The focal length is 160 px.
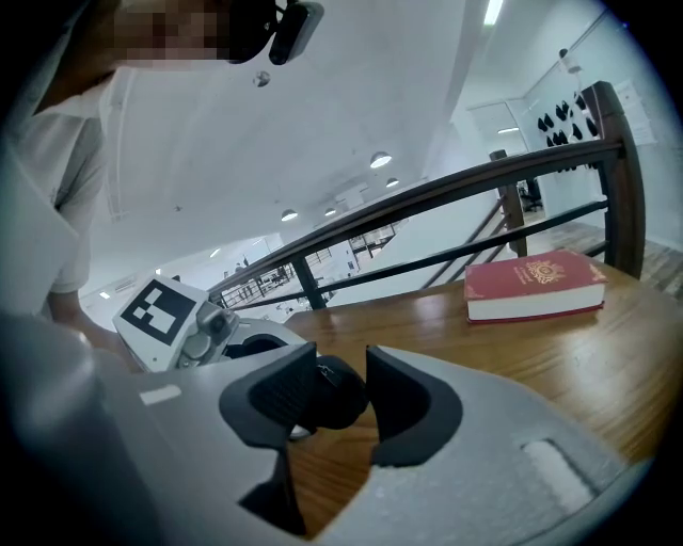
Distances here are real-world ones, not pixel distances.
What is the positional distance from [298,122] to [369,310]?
3.564 m

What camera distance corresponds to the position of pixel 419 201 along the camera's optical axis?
0.419 metres

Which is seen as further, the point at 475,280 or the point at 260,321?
the point at 475,280

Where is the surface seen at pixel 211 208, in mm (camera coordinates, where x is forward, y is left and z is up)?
(3225, 3190, 1440)

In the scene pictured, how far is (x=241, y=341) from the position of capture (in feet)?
0.460

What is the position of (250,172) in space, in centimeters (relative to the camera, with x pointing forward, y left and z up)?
(303.8, 204.3, 212.6)

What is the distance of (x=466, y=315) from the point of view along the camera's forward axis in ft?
0.883

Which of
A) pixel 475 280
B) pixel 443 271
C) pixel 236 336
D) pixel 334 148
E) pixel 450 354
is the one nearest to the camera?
pixel 236 336

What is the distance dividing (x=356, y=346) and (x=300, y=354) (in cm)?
28.6

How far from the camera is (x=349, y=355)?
1.026 feet

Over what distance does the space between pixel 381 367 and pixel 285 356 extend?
5.1 cm

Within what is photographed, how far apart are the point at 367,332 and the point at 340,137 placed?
13.624 feet

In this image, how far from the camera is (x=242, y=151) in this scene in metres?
2.470

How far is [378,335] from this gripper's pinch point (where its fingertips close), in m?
0.269

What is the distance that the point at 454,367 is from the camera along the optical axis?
58 millimetres

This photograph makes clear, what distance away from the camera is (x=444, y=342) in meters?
0.238

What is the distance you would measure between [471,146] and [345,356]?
3.216 meters

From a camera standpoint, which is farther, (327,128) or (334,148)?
(334,148)

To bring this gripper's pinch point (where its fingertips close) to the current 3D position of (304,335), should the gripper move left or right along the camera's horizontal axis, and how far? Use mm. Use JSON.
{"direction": "left", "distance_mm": 106}

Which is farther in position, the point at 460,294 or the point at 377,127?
the point at 377,127

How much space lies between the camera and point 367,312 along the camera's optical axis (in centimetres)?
45.3

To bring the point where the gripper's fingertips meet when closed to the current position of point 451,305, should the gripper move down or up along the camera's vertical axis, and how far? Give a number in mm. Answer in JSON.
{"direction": "down", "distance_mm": 34}

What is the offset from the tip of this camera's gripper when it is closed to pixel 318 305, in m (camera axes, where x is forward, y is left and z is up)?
(0.613, 0.097, -0.123)

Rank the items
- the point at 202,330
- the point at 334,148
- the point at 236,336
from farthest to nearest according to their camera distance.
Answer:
the point at 334,148 → the point at 236,336 → the point at 202,330

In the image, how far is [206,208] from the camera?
311.0 cm

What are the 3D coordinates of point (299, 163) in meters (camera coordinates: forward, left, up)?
(3.492, 1.027, 2.525)

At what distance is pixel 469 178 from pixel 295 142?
3.692 metres
